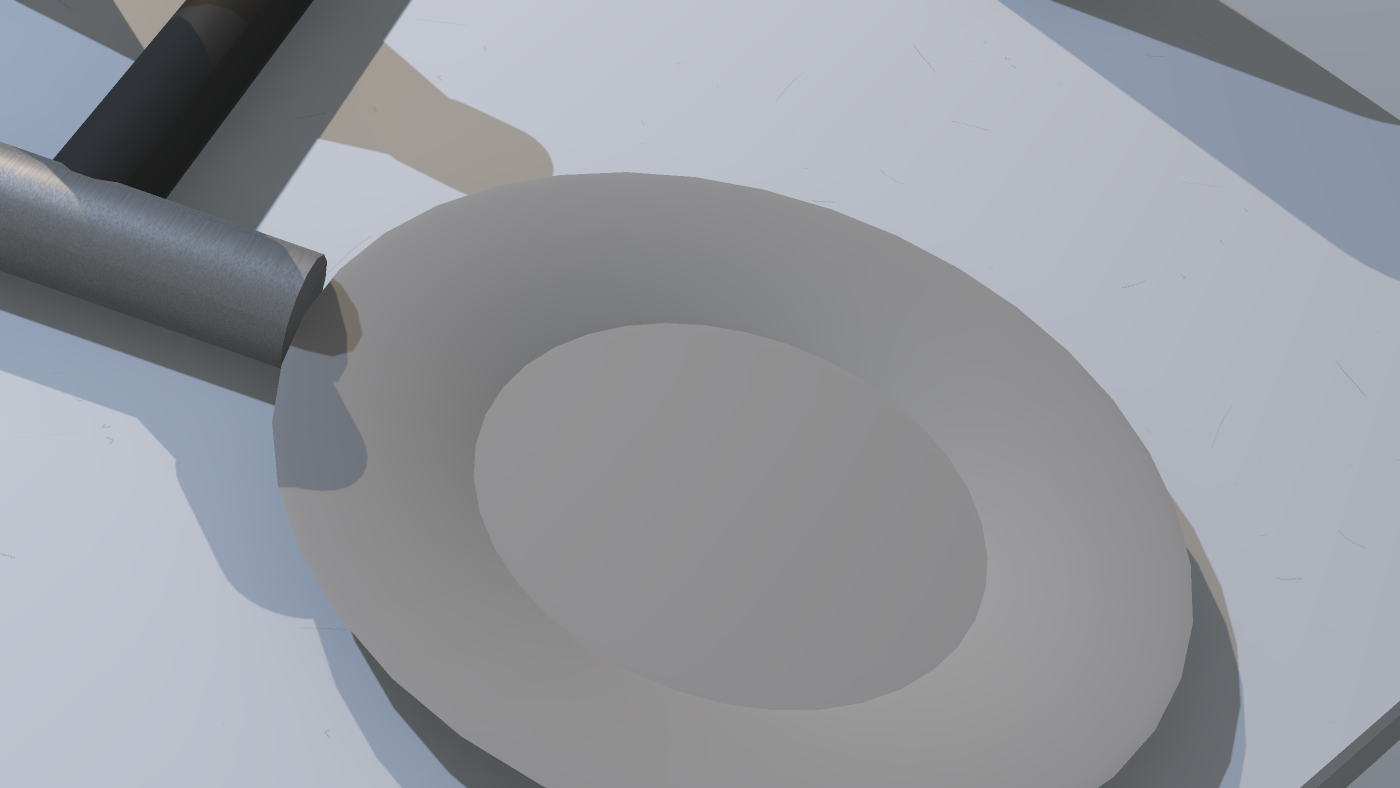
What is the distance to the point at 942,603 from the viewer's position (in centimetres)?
48.7

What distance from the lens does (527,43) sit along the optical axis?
0.613 metres

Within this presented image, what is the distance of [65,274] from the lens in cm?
48.2

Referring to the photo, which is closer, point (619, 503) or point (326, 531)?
point (326, 531)

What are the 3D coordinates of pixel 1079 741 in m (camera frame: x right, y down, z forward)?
(0.077, 0.071, 0.454)

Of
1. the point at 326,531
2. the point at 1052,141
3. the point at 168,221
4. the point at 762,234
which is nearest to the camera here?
the point at 326,531

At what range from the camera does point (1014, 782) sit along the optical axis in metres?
0.442

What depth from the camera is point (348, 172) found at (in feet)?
1.813

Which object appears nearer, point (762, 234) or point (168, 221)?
point (168, 221)

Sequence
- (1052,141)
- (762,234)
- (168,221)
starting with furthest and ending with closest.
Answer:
(1052,141) > (762,234) > (168,221)

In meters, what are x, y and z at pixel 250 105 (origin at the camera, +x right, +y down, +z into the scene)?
(-0.114, -0.073, 0.563)

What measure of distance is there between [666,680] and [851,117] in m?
0.227

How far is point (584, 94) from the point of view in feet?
1.976

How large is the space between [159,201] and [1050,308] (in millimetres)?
232

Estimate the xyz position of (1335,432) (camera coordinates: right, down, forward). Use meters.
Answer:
(0.164, 0.010, 0.574)

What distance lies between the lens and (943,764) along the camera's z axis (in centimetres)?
44.3

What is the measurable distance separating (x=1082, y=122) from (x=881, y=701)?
0.252 meters

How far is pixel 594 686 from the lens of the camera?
1.442 ft

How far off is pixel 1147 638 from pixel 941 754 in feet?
0.206

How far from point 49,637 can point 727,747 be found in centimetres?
13.2

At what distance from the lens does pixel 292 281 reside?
0.480m

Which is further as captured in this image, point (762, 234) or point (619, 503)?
point (762, 234)

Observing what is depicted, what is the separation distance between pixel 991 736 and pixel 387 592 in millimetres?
125
